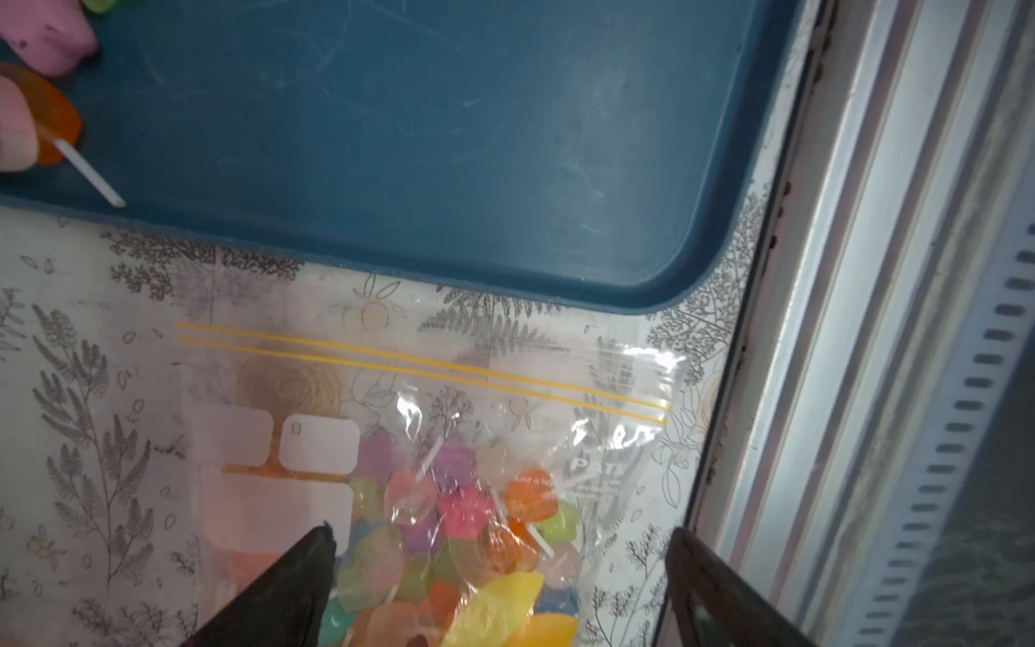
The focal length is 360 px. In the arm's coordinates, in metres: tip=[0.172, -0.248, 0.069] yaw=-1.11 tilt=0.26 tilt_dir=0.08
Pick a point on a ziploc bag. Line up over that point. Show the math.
Ziploc bag: at (465, 470)
Where the gripper would land: (492, 432)
Error right in the picture ≈ -0.011 m
Error up in the picture ≈ -0.013 m
Picture right, in the arm's axes = (cos(yaw), sin(yaw)) = (cos(-1.11), sin(-1.11)) = (0.445, -0.896)
Picture up, in the arm's axes = (-sin(yaw), cos(yaw)) = (0.896, 0.445)
Move = error right * picture right + error up * picture up = -0.011 * (0.445, -0.896) + (-0.013) * (0.896, 0.445) = (-0.017, 0.004) m
New position = tip + move = (0.172, -0.248) + (-0.017, 0.004) = (0.155, -0.244) m
Length of the move = sqrt((-0.017)^2 + 0.004^2) = 0.017 m
Lined up before moving (within 0.02 m)? 0.017 < 0.02, so yes
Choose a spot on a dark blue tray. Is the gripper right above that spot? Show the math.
Dark blue tray: at (515, 146)
Where the gripper would land: (492, 432)
Error right in the picture ≈ 0.010 m
Error up in the picture ≈ 0.102 m
Picture right, in the arm's axes = (cos(yaw), sin(yaw)) = (cos(-1.11), sin(-1.11)) = (0.445, -0.896)
Picture up, in the arm's axes = (-sin(yaw), cos(yaw)) = (0.896, 0.445)
Move = error right * picture right + error up * picture up = 0.010 * (0.445, -0.896) + 0.102 * (0.896, 0.445) = (0.096, 0.036) m
New position = tip + move = (0.172, -0.248) + (0.096, 0.036) = (0.268, -0.212) m
Length of the move = sqrt(0.096^2 + 0.036^2) = 0.103 m
Lined up (within 0.02 m)? 0.103 >= 0.02, so no
